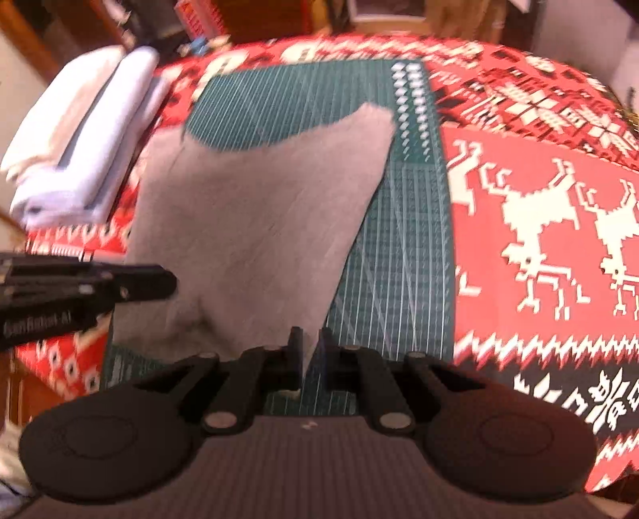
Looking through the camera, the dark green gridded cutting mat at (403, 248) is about 0.21 metres away.
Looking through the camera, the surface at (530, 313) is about 0.17 metres away.
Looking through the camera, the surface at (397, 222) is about 0.22 metres away.
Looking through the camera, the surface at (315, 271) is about 0.20 metres away.
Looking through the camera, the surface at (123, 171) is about 0.31 metres away.
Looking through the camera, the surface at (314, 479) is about 0.04 metres away.
